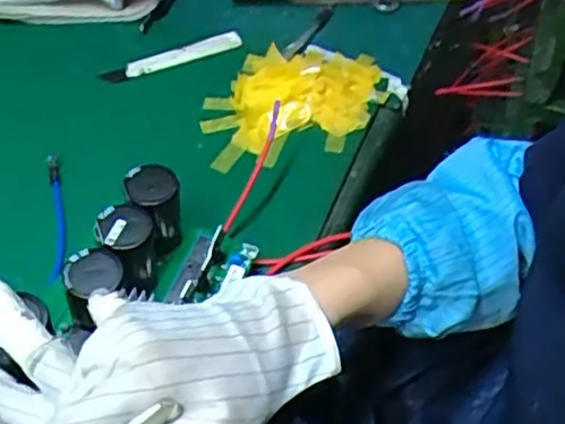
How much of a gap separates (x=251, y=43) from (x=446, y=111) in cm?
46.3

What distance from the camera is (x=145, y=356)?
28.3 centimetres

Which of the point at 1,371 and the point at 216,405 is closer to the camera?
the point at 216,405

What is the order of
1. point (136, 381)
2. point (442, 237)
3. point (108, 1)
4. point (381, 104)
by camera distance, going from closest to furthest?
point (136, 381) < point (442, 237) < point (381, 104) < point (108, 1)

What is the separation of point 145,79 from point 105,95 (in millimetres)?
48

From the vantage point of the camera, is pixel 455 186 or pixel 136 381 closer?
pixel 136 381

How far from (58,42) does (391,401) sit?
1.519 feet

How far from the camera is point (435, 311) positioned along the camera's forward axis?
15.64 inches

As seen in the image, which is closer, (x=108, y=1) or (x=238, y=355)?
(x=238, y=355)

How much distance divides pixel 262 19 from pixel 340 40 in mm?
79

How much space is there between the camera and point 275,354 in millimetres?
313

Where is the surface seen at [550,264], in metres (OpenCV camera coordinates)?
(0.118, 0.023, 0.303)

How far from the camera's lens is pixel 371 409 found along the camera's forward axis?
0.504 metres

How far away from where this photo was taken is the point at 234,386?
0.965 feet

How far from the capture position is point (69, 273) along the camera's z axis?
0.385 metres

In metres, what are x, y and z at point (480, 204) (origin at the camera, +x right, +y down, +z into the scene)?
(0.116, -0.004, 0.405)

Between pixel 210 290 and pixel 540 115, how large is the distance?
1.201 feet

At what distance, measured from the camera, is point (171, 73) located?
2.070ft

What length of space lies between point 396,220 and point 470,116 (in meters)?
0.694

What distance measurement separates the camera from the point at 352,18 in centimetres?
68.9

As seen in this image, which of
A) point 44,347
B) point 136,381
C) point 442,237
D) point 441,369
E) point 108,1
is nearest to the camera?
point 136,381

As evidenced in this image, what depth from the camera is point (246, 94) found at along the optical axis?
58.7 cm

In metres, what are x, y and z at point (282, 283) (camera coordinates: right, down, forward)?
(0.000, 0.035, 0.341)
